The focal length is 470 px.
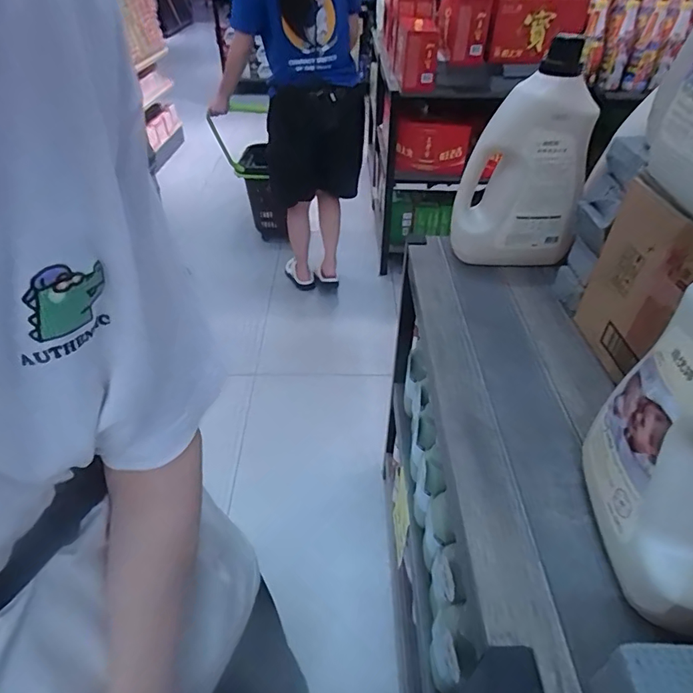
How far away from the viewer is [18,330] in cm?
21.8

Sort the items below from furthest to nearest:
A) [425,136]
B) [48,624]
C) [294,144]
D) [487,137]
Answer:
1. [425,136]
2. [294,144]
3. [487,137]
4. [48,624]

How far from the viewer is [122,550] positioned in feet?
1.131

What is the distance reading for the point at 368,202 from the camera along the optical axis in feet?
8.539

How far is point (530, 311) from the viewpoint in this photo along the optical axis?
791 millimetres

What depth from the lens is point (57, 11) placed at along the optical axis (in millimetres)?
189

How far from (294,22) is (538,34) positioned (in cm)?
81.2

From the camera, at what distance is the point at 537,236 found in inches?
32.76

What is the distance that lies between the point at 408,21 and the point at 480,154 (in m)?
1.276

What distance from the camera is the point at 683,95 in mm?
515

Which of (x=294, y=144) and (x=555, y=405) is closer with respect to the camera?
(x=555, y=405)

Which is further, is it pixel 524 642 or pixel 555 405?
pixel 555 405

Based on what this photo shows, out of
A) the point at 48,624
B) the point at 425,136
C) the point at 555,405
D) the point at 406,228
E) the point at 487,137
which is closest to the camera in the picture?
the point at 48,624

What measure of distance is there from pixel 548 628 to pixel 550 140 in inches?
25.07

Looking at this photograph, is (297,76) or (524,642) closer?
(524,642)

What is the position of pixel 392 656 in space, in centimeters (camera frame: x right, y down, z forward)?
(10.7, 72.4, 109.2)

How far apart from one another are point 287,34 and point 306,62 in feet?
0.311

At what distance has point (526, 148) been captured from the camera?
72.7cm

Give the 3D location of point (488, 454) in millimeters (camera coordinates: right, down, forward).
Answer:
(173, 132, 574)

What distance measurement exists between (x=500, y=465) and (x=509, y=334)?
0.877 ft

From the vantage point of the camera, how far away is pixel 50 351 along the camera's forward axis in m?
0.233

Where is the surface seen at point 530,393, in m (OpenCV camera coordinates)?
(0.260, 0.066, 0.663)

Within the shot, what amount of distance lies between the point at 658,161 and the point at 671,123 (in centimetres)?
4.2
